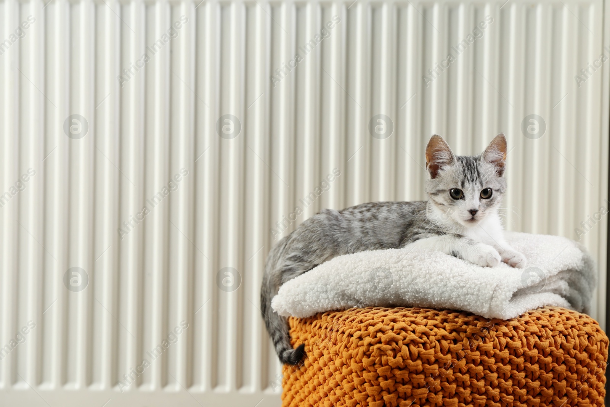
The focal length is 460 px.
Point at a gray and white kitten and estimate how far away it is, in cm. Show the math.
Location: (401, 227)
Opposite edges: (260, 293), (506, 181)
Size in the image = √((506 − 260)² + (293 − 181)²) = 270 px
Actual size ≈ 32.2 cm
Distance = focal length × actual size ÷ size in the image = 460 × 32.2 ÷ 270 = 54.9 cm
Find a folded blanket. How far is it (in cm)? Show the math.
Location: (447, 280)
Opposite edges: (274, 298), (593, 273)
Size in the image = √((593 − 274)² + (298 − 273)²) = 320 px
Actual size ≈ 32.2 cm
Distance = focal length × actual size ÷ size in the image = 460 × 32.2 ÷ 320 = 46.3 cm
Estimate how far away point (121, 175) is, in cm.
80.9
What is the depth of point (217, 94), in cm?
81.1
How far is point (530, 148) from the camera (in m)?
0.80
